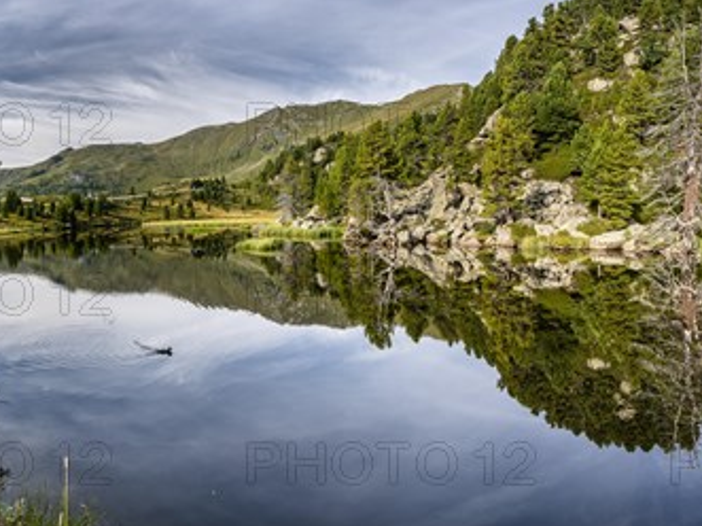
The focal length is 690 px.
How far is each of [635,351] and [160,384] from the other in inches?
594

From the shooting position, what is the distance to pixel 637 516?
10.5m

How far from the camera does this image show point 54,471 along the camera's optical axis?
14.0 m

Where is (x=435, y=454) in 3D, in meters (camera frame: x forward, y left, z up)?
(14.21, -1.79, -3.98)

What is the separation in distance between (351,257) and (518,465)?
6087 cm

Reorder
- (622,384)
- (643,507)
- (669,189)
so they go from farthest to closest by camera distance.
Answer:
(669,189), (622,384), (643,507)

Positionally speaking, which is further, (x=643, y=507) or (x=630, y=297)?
(x=630, y=297)

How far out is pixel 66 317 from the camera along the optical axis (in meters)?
36.3

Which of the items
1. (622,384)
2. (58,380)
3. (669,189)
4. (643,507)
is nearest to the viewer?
(643,507)

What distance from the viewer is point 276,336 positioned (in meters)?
30.2

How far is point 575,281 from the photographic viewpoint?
44.4 meters

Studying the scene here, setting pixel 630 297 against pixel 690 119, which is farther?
pixel 690 119

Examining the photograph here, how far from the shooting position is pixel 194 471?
13.7 m

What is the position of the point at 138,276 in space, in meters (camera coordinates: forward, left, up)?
(59.26, 16.96, -1.09)

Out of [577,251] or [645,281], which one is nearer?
[645,281]

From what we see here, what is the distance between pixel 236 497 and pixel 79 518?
7.69 ft

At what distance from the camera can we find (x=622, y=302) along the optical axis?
109 ft

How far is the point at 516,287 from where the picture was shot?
42236mm

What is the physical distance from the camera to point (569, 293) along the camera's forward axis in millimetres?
37881

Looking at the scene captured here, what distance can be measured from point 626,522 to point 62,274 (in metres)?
58.3

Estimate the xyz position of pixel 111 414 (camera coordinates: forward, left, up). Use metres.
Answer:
(18.05, 5.78, -3.72)

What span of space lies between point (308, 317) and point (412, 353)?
1031cm

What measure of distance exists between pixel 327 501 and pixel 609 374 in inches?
427
